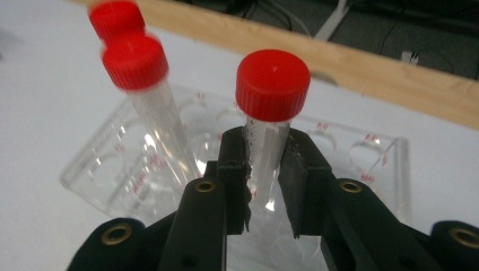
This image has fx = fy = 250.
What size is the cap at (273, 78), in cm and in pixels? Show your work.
Physical size ≈ 1.7 cm
Edge pixels: (273, 50), (273, 121)
Size in the image = 121 − 50 = 71 px
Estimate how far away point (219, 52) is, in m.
0.287
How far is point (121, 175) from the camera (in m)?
0.199
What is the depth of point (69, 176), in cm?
20.0
